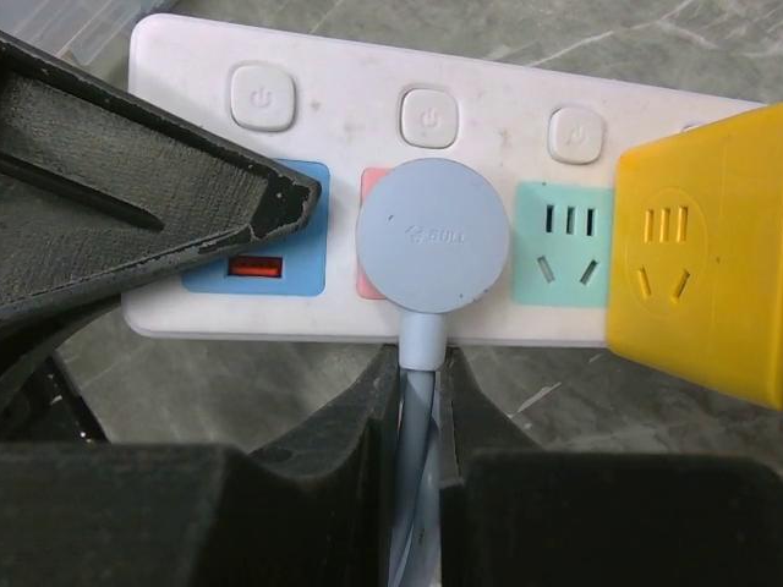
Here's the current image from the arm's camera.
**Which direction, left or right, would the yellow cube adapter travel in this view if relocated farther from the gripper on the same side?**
right

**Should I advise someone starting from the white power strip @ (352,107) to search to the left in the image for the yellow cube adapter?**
no

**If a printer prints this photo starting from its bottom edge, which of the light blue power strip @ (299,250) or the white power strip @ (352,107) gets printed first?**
the light blue power strip

